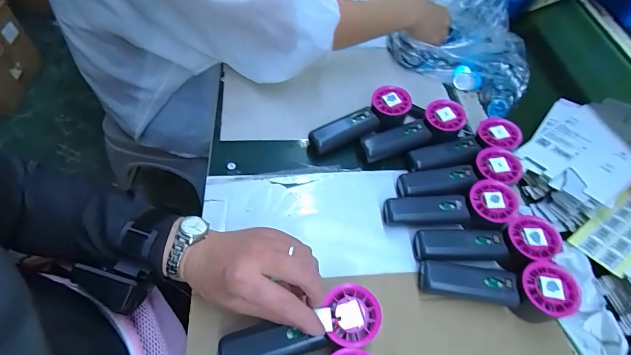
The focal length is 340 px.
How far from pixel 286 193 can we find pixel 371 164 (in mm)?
129

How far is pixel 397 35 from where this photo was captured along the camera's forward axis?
1.975 ft

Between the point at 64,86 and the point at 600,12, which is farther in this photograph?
the point at 64,86

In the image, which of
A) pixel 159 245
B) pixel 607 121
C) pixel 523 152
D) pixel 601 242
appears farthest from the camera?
pixel 607 121

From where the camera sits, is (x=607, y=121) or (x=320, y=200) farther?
(x=607, y=121)

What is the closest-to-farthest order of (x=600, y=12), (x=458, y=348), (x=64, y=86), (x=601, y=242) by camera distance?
(x=458, y=348), (x=601, y=242), (x=600, y=12), (x=64, y=86)

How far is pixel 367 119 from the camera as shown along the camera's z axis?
0.486m

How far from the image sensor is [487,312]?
0.382 m

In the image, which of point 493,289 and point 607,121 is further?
point 607,121

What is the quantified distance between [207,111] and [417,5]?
42.4 centimetres

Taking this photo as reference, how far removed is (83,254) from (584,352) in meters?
0.537

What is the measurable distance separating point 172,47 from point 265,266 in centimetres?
40.9

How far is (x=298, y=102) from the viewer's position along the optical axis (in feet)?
1.914

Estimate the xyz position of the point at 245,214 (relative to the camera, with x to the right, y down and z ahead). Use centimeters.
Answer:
(-8.9, 4.7, 43.0)

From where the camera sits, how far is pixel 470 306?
1.259ft

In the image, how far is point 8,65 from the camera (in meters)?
1.279

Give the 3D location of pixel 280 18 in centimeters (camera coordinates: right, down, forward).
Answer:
(-4.6, -21.2, 44.9)

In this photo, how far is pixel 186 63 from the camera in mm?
559

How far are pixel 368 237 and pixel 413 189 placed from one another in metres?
0.086

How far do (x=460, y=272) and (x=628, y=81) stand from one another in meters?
0.780

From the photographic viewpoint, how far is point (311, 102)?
1.938 feet

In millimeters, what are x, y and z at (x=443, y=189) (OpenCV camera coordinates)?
(167, 16, 436)

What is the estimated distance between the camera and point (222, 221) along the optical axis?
42.2 cm
